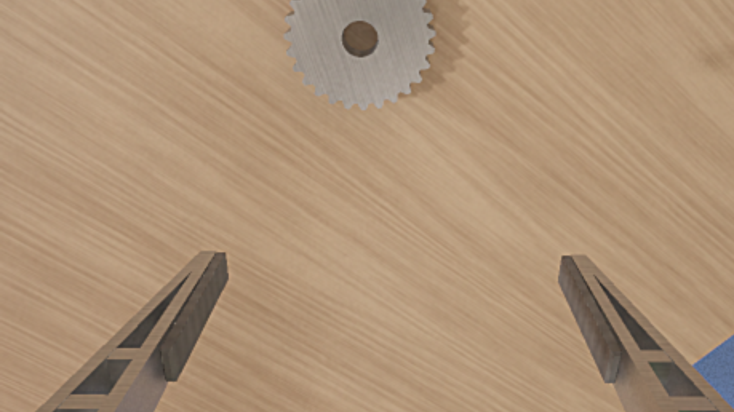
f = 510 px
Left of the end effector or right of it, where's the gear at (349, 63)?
left

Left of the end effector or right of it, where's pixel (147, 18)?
left

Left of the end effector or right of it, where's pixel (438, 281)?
right

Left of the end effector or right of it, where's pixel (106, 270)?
left

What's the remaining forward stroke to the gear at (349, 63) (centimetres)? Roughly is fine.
10 cm

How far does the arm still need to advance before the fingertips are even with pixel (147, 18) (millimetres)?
113 mm

